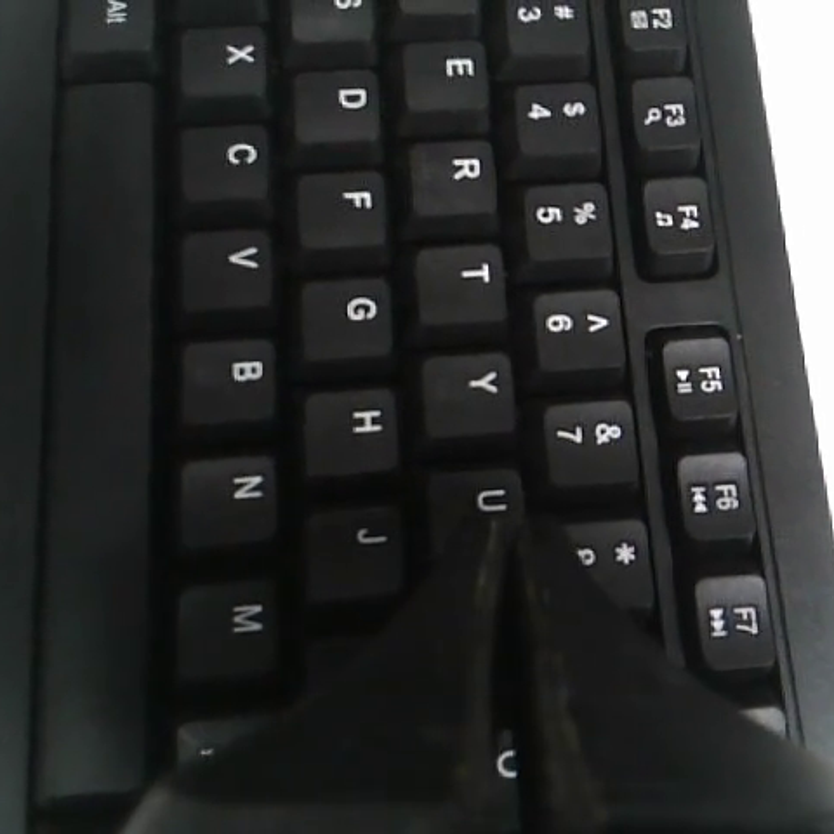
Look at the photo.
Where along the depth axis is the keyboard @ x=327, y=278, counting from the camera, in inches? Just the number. 5.7
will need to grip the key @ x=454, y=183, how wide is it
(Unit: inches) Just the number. 0.6
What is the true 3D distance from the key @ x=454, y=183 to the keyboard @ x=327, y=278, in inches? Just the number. 1.1
